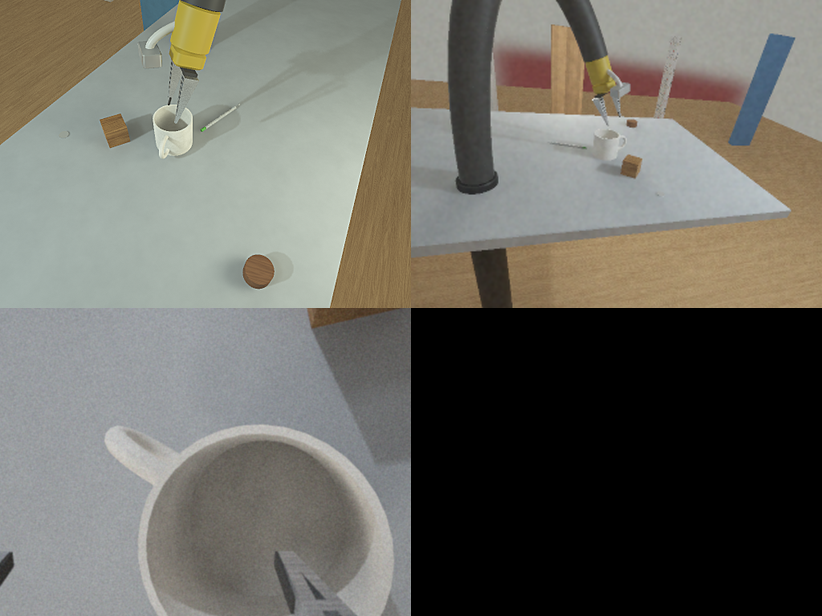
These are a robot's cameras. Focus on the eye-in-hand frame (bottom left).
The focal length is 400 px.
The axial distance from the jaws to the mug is 95 mm.
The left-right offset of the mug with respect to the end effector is 38 mm right.
